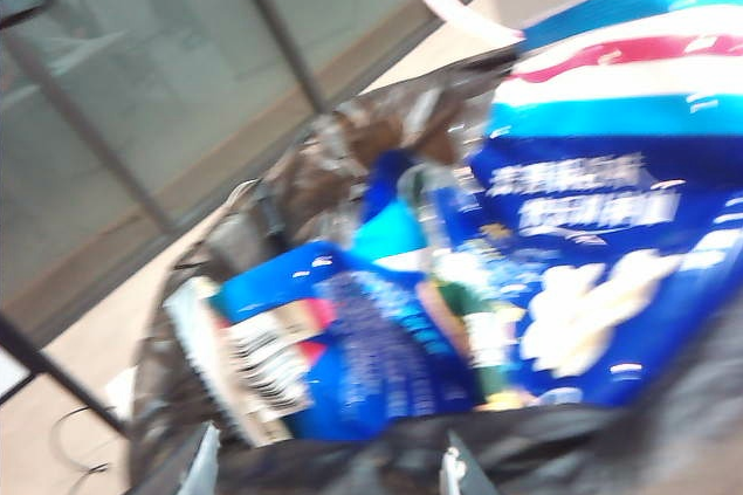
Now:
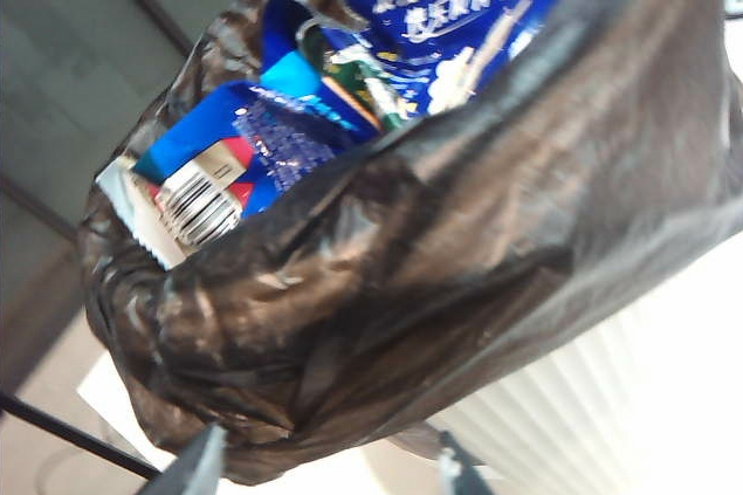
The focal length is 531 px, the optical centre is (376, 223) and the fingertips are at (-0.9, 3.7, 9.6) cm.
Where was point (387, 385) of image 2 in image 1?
out of view
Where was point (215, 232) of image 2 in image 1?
[275, 382]
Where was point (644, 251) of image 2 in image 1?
out of view
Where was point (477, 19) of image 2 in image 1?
[610, 234]
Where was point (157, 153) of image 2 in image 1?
[232, 294]
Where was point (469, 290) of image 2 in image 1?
out of view
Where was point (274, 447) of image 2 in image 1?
out of view
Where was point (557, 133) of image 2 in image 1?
out of view
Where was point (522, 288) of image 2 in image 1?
out of view
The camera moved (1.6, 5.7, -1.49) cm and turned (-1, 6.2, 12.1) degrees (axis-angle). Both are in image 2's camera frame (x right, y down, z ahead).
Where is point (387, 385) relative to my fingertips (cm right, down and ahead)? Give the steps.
Match in image 1: out of view, so can't triangulate
Depth ≈ 12.1 cm
Right of the camera = (x - centre x) · depth / focal length = (387 - 376) · 12.1 / 531 = 0.3 cm
Down from the camera = (y - centre y) · depth / focal length = (385 - 223) · 12.1 / 531 = 3.7 cm
From the fingertips = (right, down, depth) - fingertips = (0.3, 3.7, 12.1) - (-0.9, 3.7, 9.6) = (1.2, 0.0, 2.5) cm
Would closing now pinch that exact spot? no
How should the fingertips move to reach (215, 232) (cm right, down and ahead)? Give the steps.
Match in image 1: (275, 382)
Lens distortion: small
With the camera's turn undone = (275, 382) rotated by (1, -6.2, -12.1) degrees = (251, 400)
Disparity in y = 400 - 232 = 168 px
Pixels from centre = 400 - 223 = 177 px
Depth = (focal length · move down - pixels from centre · move ahead) / disparity = (531 · 5.7 - 177 · (-1.49)) / 168 = (3026.7 - (-263.73)) / 168 = 3290.43 / 168 = 19.6 cm
Right of the camera = (x - centre x) · depth / focal length = (215 - 376) · 19.6 / 531 = -5.9 cm
Down from the camera = (y - centre y) · depth / focal length = (232 - 223) · 19.6 / 531 = 0.3 cm
From the fingertips = (right, down, depth) - fingertips = (-5.9, 0.3, 19.6) - (-0.9, 3.7, 9.6) = (-5.0, -3.4, 10.0) cm
Would closing now pinch that exact spot? no
